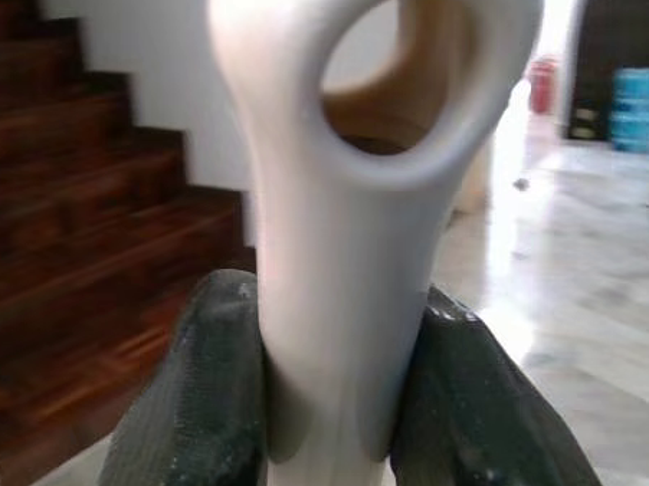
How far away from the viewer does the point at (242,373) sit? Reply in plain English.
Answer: The range from the camera to the point at (242,373) is 66 millimetres.
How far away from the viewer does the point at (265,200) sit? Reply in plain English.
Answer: The range from the camera to the point at (265,200) is 63 millimetres.
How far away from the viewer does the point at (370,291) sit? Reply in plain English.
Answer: The range from the camera to the point at (370,291) is 64 millimetres.
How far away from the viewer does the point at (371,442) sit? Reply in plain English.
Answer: The range from the camera to the point at (371,442) is 82 millimetres.
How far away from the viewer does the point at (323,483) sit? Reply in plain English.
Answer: The range from the camera to the point at (323,483) is 86 millimetres.
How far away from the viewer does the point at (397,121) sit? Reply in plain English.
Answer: The range from the camera to the point at (397,121) is 64 millimetres.
